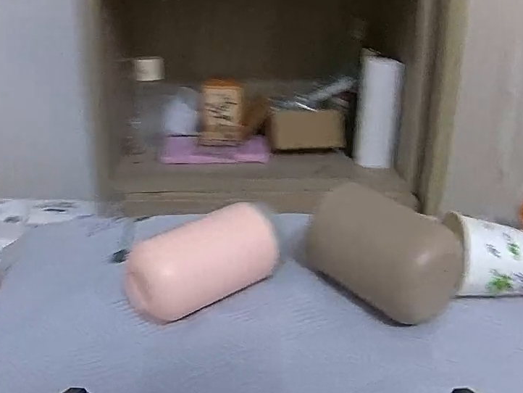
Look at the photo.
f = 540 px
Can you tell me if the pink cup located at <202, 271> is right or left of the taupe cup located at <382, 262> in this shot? Left
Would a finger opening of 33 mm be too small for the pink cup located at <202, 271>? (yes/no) Yes
